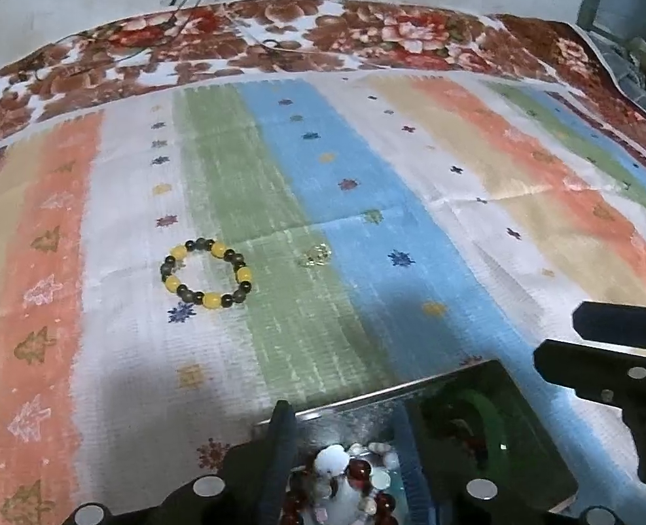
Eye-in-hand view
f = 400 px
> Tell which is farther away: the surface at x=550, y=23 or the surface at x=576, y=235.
the surface at x=550, y=23
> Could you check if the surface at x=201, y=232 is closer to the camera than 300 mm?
no
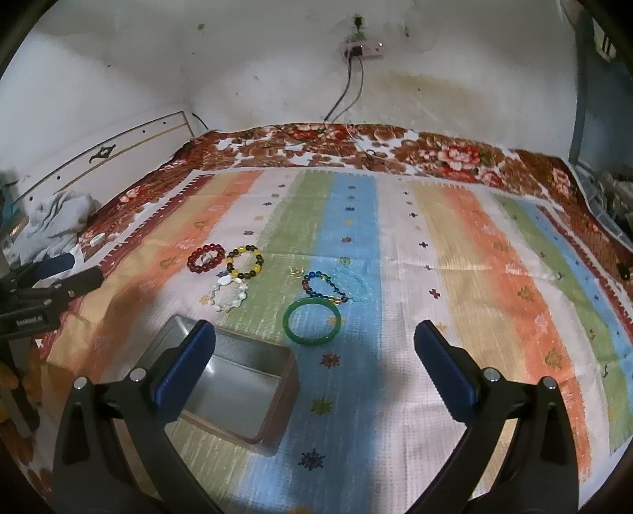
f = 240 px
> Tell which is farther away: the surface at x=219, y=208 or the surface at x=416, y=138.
the surface at x=416, y=138
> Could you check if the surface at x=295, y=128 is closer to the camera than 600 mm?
no
